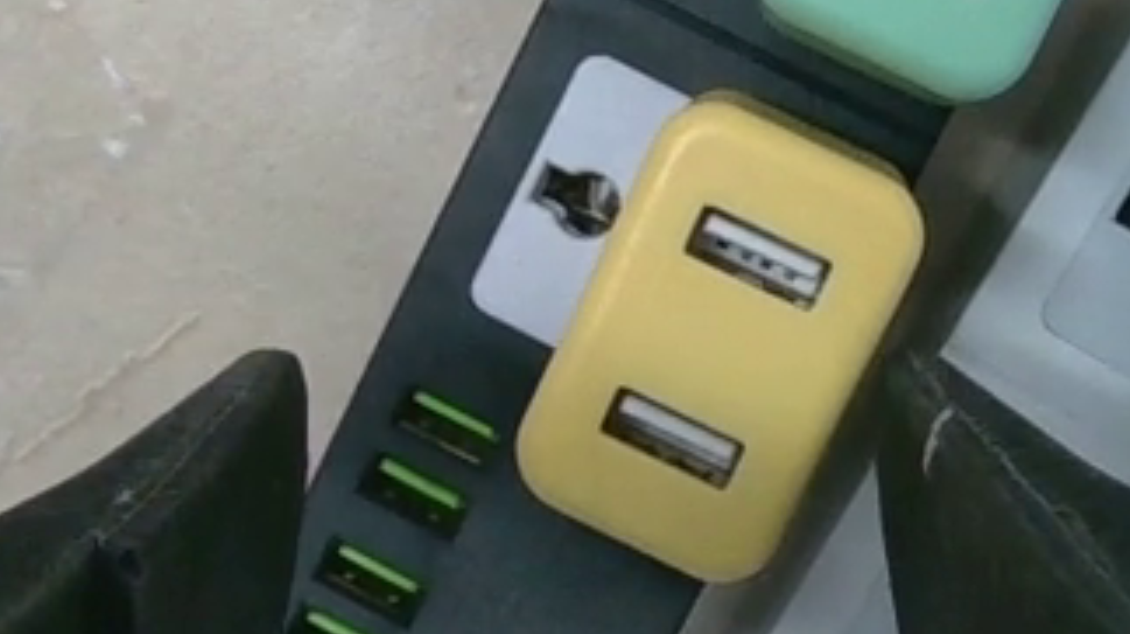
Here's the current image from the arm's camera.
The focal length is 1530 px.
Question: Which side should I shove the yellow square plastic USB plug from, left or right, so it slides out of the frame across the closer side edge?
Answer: Left

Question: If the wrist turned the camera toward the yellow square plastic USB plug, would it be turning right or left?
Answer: Right

